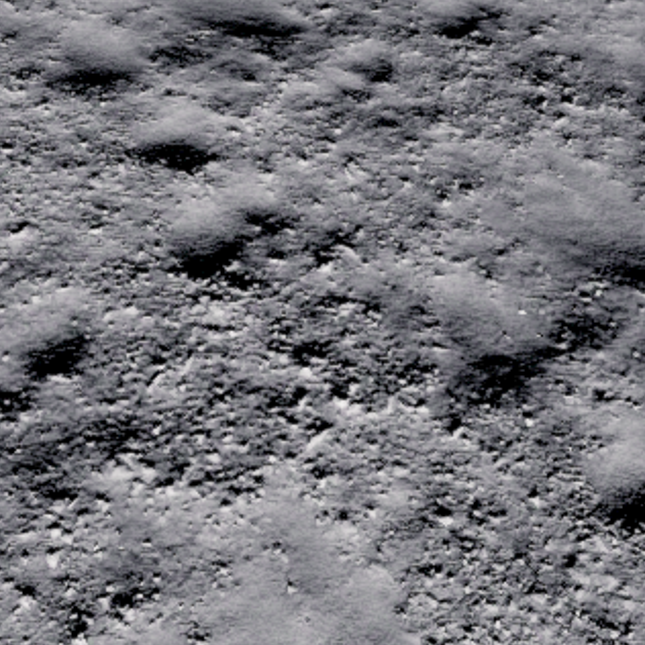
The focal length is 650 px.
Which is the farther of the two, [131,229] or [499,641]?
[131,229]

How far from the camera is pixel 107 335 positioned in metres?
4.36

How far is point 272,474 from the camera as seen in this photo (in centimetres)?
428

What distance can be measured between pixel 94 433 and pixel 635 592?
3330mm

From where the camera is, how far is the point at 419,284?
17.2ft

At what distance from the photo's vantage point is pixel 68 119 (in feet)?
16.7

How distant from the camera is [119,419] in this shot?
13.6 feet

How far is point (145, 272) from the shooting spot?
183 inches

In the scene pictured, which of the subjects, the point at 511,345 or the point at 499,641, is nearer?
the point at 499,641

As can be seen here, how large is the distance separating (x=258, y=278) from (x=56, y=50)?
2.99m

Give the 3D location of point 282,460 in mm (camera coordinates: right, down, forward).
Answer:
(-284, 823, 4339)

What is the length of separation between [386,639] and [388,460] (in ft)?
3.18

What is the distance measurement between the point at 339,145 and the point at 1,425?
11.7 ft

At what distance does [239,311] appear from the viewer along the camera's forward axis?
472cm

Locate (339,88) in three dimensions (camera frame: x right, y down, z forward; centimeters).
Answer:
(17, -224, 608)

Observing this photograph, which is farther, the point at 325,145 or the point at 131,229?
the point at 325,145

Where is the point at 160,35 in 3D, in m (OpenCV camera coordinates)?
(-1.56, -2.80, 5.85)

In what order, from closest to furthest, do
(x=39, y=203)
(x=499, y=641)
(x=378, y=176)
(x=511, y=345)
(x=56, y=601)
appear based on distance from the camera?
1. (x=56, y=601)
2. (x=499, y=641)
3. (x=39, y=203)
4. (x=511, y=345)
5. (x=378, y=176)

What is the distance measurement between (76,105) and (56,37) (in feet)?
3.07

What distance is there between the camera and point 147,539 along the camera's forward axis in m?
3.91

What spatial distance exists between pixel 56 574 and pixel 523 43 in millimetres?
6598

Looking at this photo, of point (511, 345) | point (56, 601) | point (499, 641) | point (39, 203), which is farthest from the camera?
point (511, 345)

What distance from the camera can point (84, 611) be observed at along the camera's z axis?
3665 millimetres
